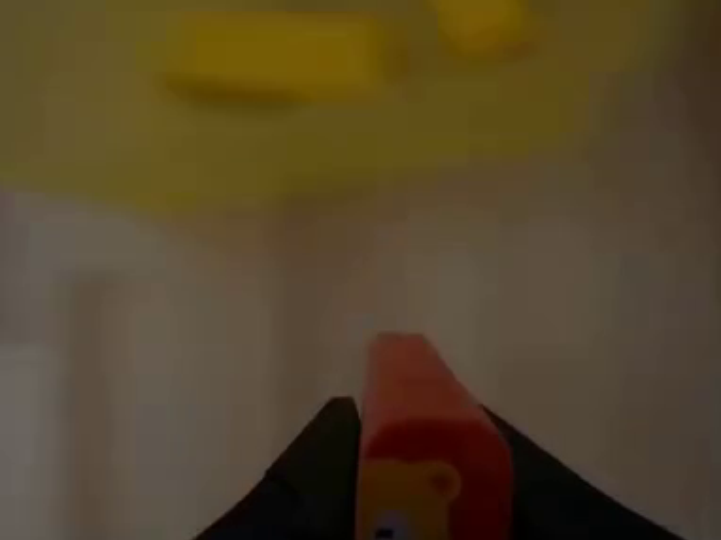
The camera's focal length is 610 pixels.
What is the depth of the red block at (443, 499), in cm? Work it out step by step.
True size ≈ 1.7 cm
Edge pixels: (358, 494), (511, 503)
Size in pixels = sqrt((511 - 358)^2 + (503 - 494)^2) = 153 px
Depth = focal length * true size / size in pixels = 610 * 1.7 / 153 = 6.8 cm
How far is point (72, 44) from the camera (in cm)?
23.9
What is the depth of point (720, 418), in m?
0.166
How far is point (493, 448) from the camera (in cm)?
6.7
